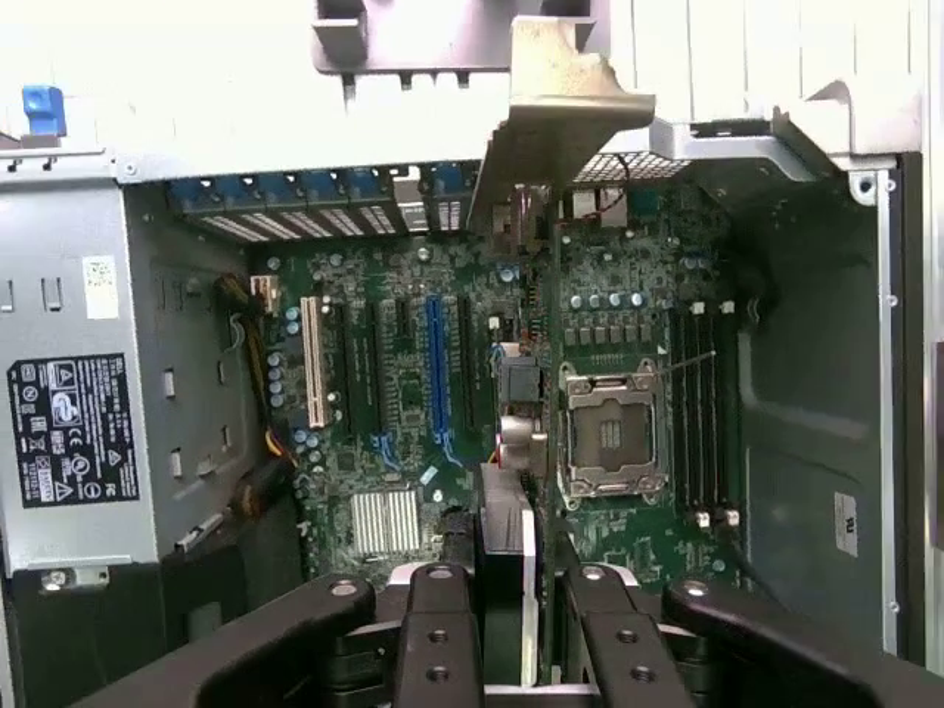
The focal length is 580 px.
A gripper closing on the CPU socket at pixel (614, 409) needs an opening of about 64 mm.
From where the picture was taken, the CPU socket at pixel (614, 409) is about 398 mm away.
Looking through the camera, the motherboard at pixel (410, 345) is about 393 mm away.
